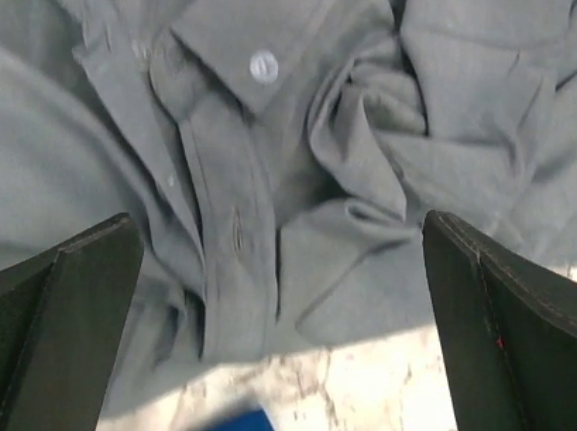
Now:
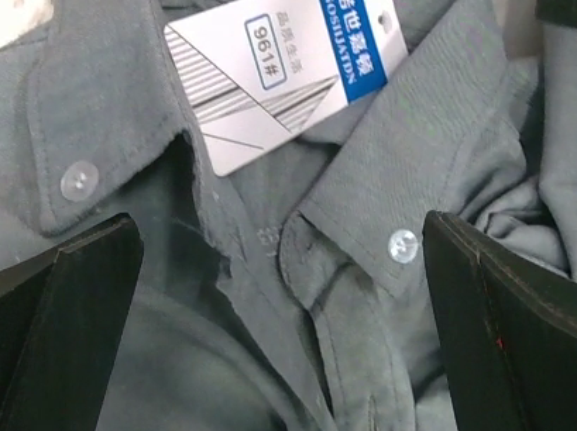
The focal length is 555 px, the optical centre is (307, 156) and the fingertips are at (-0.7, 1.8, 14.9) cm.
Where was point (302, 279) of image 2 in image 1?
[171, 91]
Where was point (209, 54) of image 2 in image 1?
out of view
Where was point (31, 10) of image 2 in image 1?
out of view
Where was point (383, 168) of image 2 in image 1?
[252, 0]
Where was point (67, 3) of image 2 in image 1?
out of view
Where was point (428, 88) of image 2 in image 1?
out of view
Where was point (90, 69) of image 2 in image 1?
out of view
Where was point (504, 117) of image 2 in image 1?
out of view
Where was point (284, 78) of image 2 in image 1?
out of view
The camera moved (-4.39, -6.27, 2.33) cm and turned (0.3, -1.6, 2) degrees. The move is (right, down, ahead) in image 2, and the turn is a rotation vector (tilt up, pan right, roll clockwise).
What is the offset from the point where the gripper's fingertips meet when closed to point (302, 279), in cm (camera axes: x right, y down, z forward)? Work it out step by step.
Same point in image 1: (171, 91)
Lens distortion: small
Without the rotation = (171, 91) rotated by (-0.3, 1.6, -2) degrees = (185, 99)
Shift in y = 99 - 279 = -180 px
Pixels from centre = 99 - 156 = -57 px
Depth = (focal length * move down - pixels from centre * move ahead) / shift = (555 * (-6.27) - (-57) * 2.33) / (-180) = (-3479.85 - (-132.81)) / (-180) = -3347.04 / (-180) = 18.6 cm
Right of the camera = (x - centre x) * depth / focal length = (302 - 307) * 18.6 / 555 = -0.2 cm
Down from the camera = (y - centre y) * depth / focal length = (279 - 156) * 18.6 / 555 = 4.1 cm
Offset = (right, down, depth) - fingertips = (-0.2, 4.1, 18.6) - (-0.7, 1.8, 14.9) = (0.5, 2.3, 3.7) cm
Between the fingers? no
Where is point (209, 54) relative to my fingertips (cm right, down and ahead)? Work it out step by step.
Same point in image 1: out of view, so can't triangulate
Depth ≈ 16.4 cm
Right of the camera = (x - centre x) * depth / focal length = (209 - 307) * 16.4 / 555 = -2.9 cm
Down from the camera = (y - centre y) * depth / focal length = (54 - 156) * 16.4 / 555 = -3.0 cm
Offset = (right, down, depth) - fingertips = (-2.9, -3.0, 16.4) - (-0.7, 1.8, 14.9) = (-2.2, -4.8, 1.5) cm
Between the fingers? no
